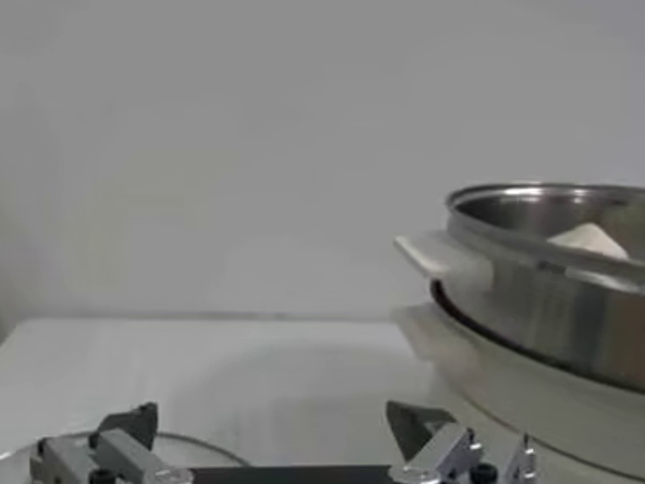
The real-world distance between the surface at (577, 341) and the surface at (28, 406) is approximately 47.0 centimeters.
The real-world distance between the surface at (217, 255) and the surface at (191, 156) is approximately 13.2 centimeters.
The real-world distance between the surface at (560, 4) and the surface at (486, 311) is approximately 48.2 centimeters.
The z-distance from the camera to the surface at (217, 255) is 73.7 centimeters.
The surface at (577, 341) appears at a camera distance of 34.5 centimeters.
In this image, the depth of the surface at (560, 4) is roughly 71.5 centimeters.
